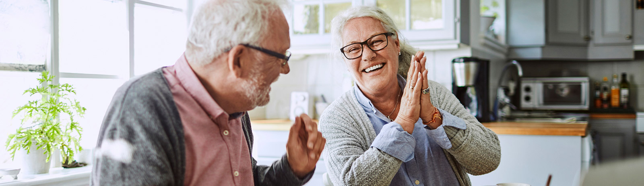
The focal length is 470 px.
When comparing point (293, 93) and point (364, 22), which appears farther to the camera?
point (293, 93)

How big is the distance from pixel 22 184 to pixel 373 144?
151cm

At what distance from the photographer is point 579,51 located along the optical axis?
4539mm

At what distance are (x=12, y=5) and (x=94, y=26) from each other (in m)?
0.43

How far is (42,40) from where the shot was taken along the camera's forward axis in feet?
7.18

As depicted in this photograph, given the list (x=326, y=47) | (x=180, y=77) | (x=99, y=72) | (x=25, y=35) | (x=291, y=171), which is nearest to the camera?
(x=180, y=77)

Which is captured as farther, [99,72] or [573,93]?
[573,93]

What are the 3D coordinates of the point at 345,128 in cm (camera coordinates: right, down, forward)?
(7, 11, 143)

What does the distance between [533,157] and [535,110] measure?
7.71 ft

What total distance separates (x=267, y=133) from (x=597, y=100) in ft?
11.8

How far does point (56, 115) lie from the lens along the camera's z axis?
2.04 meters

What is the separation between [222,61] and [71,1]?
186 cm

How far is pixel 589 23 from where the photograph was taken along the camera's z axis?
4.50 m

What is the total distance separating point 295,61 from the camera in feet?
11.7

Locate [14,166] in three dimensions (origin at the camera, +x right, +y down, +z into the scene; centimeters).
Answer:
(-138, 33, 210)

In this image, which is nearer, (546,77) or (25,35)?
(25,35)

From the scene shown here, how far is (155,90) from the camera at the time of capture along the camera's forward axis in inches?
30.3

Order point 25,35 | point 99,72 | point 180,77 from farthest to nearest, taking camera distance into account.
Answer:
1. point 99,72
2. point 25,35
3. point 180,77

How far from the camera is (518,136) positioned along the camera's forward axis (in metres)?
2.57

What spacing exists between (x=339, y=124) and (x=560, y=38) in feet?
12.3

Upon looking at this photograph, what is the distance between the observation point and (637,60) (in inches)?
187

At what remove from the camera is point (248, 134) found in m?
1.09

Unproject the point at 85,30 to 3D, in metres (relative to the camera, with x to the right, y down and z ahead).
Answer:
(-1.21, -0.32, 2.38)
